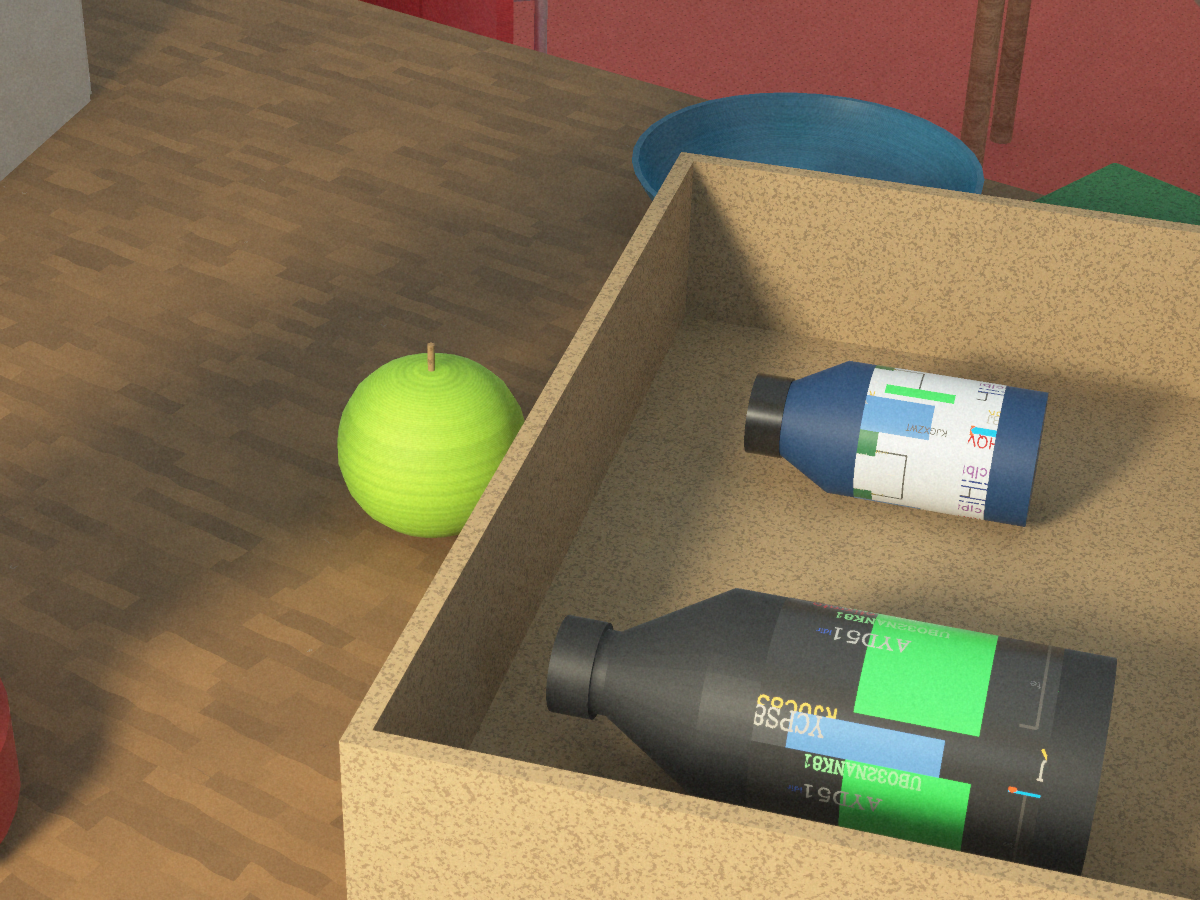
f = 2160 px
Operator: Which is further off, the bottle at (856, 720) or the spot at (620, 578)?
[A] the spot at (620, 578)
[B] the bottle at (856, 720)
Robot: [A] the spot at (620, 578)
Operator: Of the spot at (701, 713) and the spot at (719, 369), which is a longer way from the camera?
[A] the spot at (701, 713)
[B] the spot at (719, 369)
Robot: [B] the spot at (719, 369)
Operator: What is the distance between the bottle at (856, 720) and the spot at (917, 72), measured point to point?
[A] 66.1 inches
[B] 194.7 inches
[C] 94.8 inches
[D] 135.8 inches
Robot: [C] 94.8 inches
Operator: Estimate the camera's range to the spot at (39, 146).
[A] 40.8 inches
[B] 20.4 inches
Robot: [A] 40.8 inches
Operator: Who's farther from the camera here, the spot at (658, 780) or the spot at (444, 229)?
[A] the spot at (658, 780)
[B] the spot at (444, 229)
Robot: [B] the spot at (444, 229)
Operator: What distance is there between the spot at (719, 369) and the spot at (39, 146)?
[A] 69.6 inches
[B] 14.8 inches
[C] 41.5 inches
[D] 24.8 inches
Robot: [B] 14.8 inches
